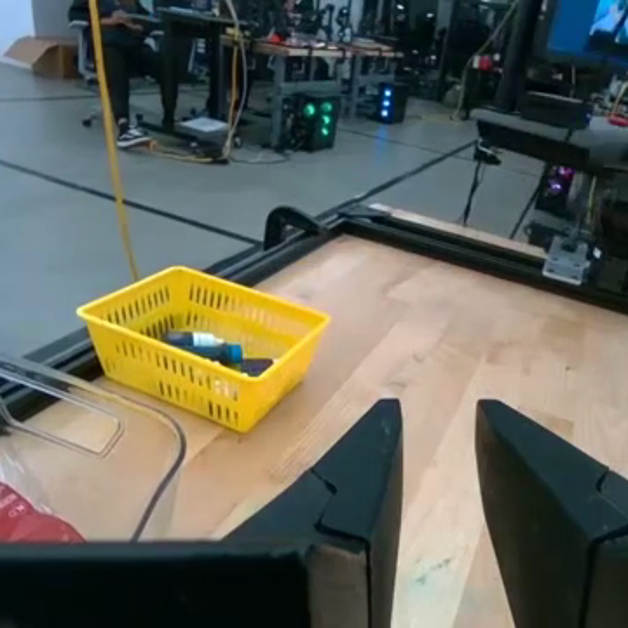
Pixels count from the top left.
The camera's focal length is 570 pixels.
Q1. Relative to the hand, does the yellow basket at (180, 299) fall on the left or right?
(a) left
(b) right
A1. (a)

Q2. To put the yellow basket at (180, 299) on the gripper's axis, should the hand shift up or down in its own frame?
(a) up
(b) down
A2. (b)

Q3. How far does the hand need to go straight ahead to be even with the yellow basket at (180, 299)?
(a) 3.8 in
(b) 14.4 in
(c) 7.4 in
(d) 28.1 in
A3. (b)

